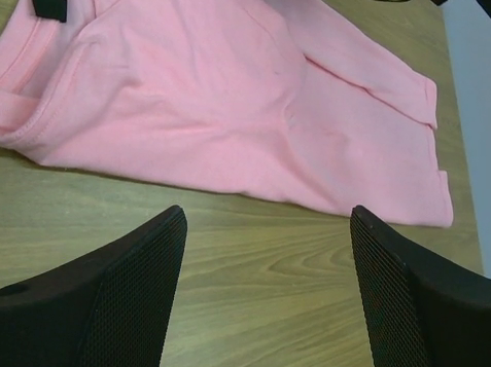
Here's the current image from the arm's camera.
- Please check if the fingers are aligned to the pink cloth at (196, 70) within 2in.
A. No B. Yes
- A.
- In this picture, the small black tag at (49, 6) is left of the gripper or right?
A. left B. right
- A.
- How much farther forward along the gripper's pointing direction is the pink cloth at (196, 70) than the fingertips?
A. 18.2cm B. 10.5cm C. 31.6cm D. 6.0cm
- A.
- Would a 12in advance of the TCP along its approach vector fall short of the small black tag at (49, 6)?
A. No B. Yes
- A.
